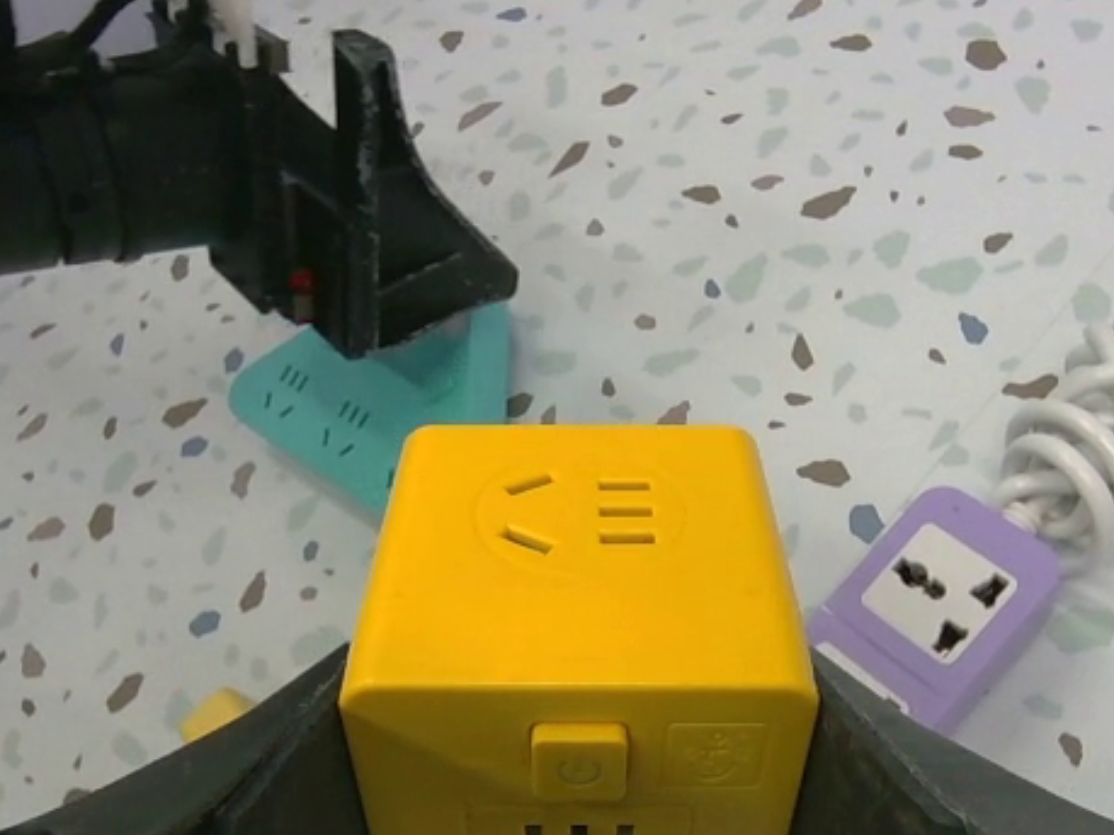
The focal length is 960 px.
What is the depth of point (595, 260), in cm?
43.8
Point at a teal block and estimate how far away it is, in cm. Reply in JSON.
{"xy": [340, 413], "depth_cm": 40.0}
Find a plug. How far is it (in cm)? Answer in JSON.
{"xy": [950, 595], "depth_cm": 28.5}
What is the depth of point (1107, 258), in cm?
36.0
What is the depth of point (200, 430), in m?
0.470
